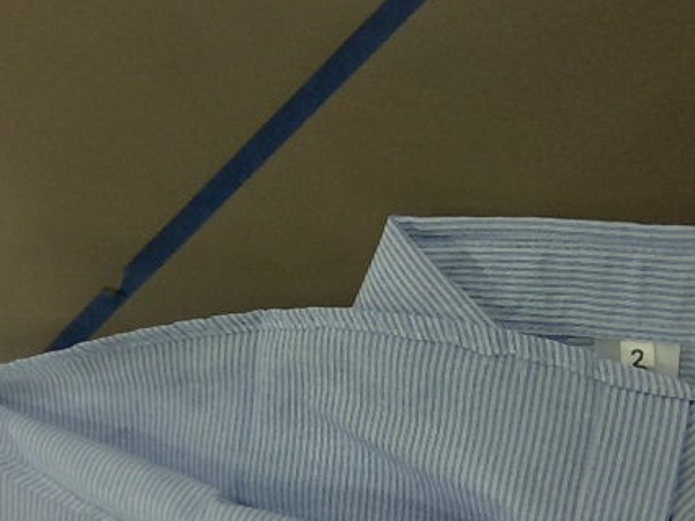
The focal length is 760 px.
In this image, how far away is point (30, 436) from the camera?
11.44 inches

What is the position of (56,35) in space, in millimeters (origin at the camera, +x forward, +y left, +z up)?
(296, 111, 86)

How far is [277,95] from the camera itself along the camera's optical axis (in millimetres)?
264

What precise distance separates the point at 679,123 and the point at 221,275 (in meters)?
0.16

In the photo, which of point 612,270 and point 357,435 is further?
point 357,435

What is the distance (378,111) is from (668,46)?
9.2cm

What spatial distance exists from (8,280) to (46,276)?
1.9cm

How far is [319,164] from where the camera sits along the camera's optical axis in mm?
262

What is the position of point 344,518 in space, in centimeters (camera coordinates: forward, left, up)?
(25.6, 0.1, -8.7)

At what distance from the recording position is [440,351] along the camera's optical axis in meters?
0.24

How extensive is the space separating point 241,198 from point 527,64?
109mm

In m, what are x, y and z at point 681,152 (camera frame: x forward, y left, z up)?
(0.225, -0.102, 0.033)

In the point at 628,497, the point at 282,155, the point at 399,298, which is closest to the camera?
the point at 628,497

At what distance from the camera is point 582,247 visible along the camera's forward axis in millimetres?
230

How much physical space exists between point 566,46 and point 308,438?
0.15 meters

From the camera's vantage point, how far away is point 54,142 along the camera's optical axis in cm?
30.0

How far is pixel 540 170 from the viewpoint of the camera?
238 millimetres

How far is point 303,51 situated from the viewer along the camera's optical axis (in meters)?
0.26

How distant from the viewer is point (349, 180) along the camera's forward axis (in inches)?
10.20

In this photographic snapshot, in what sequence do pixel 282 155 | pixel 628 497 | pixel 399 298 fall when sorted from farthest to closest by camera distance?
1. pixel 282 155
2. pixel 399 298
3. pixel 628 497

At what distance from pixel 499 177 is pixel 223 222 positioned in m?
0.10

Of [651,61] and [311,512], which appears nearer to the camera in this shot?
[651,61]

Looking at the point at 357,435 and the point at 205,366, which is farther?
the point at 205,366
